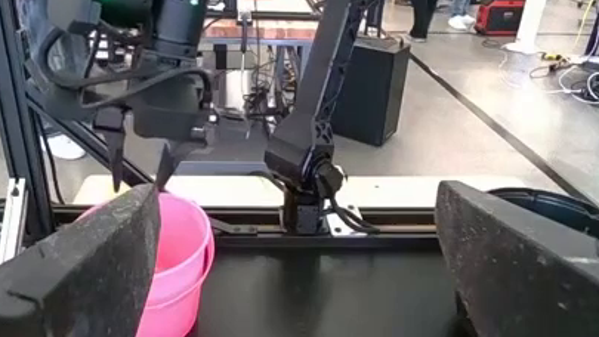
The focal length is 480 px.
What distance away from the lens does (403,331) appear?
1.837 feet

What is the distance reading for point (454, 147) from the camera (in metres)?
2.891

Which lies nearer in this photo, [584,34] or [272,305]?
[272,305]

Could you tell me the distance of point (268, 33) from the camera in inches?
71.20

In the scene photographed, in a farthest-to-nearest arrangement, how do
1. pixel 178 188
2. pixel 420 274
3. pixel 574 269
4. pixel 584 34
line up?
pixel 584 34 > pixel 178 188 > pixel 420 274 > pixel 574 269

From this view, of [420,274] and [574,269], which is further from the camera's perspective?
[420,274]

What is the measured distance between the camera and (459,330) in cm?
56.8

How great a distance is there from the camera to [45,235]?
617mm

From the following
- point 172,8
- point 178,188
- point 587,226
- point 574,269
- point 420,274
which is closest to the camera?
point 574,269

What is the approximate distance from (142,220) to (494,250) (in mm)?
64

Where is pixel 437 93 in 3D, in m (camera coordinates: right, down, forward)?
(1.019, -0.568, 3.685)

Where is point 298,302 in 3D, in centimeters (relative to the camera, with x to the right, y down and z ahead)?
(-0.4, 15.6, 58.3)

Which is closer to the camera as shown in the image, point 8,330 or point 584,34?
point 8,330

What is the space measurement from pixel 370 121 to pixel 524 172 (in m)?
0.838

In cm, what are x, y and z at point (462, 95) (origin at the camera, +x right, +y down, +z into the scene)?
(119.2, -55.1, 365.9)

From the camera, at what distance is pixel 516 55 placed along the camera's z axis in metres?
4.624

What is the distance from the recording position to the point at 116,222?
8.1 cm

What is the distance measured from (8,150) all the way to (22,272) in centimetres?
57.6

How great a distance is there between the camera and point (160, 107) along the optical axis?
0.388m

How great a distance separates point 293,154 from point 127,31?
28.4cm

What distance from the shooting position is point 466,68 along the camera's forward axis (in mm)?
4298

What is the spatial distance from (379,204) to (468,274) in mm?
659

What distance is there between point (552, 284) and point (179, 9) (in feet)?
1.160
